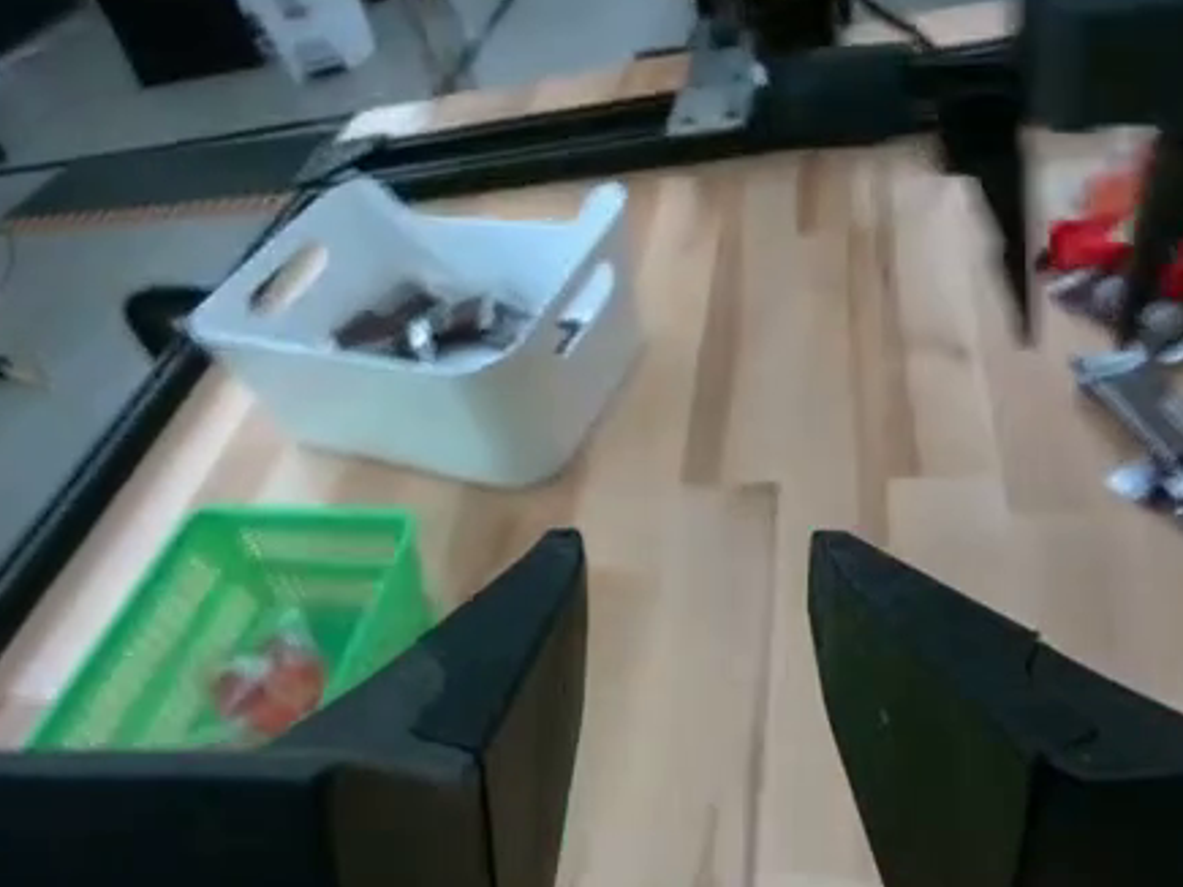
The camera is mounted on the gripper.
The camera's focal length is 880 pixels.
How broad is the white bin at x=482, y=417? No need to be exact. Answer: 22 cm
